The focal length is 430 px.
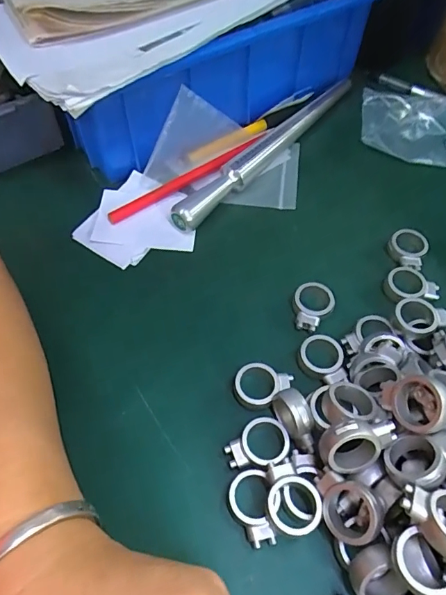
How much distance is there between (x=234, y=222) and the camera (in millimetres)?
333

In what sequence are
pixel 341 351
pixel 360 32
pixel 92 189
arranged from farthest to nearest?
pixel 360 32, pixel 92 189, pixel 341 351

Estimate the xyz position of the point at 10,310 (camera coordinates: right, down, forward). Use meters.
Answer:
(-0.113, 0.007, 0.231)

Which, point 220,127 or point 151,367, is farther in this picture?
point 220,127

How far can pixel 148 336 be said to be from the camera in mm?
281

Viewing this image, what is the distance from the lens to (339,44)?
0.379 meters

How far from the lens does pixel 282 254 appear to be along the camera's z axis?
31.0 cm

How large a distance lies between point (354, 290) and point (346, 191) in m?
0.100

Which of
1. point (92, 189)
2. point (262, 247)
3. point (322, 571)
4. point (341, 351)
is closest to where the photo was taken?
point (322, 571)

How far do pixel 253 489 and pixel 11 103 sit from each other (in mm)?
326

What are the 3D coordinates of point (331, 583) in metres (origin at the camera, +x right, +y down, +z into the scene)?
(0.051, 0.133, 0.202)

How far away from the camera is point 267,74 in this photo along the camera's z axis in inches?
14.22

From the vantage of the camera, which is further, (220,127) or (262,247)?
(220,127)

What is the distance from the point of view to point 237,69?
338mm

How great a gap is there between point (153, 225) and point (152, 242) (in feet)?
0.050

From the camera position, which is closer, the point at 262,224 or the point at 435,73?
the point at 262,224

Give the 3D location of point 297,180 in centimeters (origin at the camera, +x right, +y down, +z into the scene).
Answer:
(6.1, -9.6, 35.6)

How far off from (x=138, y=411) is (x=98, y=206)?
164mm

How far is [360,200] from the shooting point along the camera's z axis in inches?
13.50

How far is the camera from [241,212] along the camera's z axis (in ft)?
1.103

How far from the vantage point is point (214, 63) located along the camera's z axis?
0.316 m

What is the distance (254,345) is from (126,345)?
83 mm

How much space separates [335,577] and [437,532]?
0.185 feet
